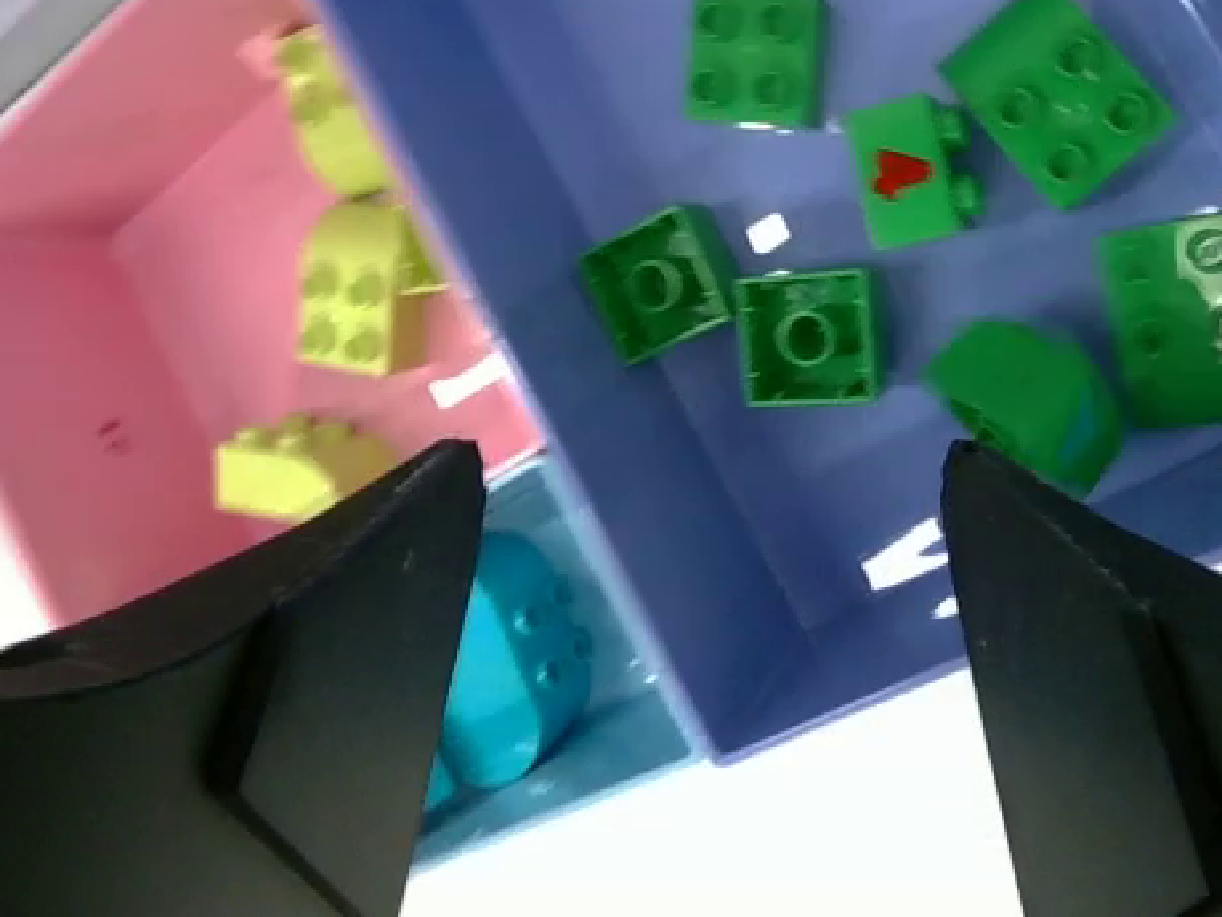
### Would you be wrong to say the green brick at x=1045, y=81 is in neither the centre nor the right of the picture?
yes

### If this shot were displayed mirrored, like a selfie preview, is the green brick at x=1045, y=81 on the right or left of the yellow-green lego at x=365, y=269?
left

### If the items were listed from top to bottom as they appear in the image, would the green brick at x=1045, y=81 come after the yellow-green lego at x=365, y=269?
no

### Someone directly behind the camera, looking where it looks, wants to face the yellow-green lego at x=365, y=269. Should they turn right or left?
left

